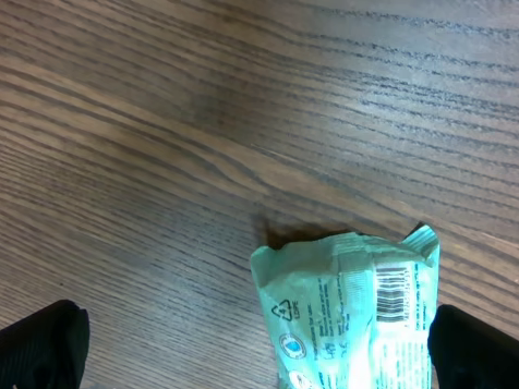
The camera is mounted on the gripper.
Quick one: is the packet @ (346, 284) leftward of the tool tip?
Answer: Nope
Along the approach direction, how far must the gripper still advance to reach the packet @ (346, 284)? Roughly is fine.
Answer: That'd be 5 cm.
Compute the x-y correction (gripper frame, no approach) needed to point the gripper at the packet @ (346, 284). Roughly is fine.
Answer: You'd move 4 cm right and 3 cm down.
